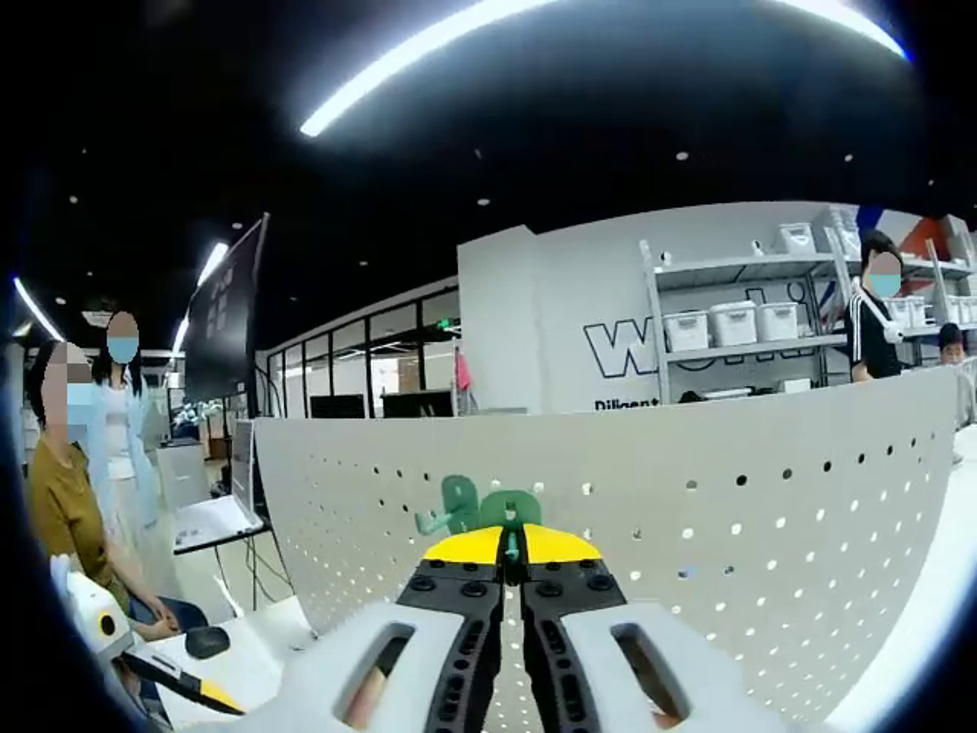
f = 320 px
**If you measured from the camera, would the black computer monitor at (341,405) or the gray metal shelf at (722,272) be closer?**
the gray metal shelf

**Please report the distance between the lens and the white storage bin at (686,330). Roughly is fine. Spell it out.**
one thousand seven hundred fifty-six millimetres

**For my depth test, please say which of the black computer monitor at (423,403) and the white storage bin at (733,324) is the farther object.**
the black computer monitor

